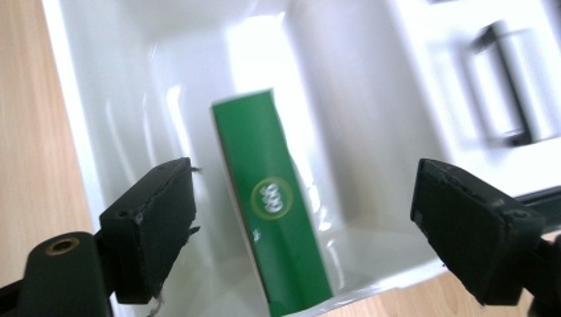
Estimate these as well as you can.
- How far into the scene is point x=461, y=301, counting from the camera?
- 261 millimetres.
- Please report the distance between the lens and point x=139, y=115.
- 237 millimetres.
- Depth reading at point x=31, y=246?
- 239 millimetres.
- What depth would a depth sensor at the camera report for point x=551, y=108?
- 258 millimetres.
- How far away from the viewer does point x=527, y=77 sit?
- 259 millimetres.
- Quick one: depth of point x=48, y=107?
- 251 millimetres.
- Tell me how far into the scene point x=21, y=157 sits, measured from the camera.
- 246 millimetres.
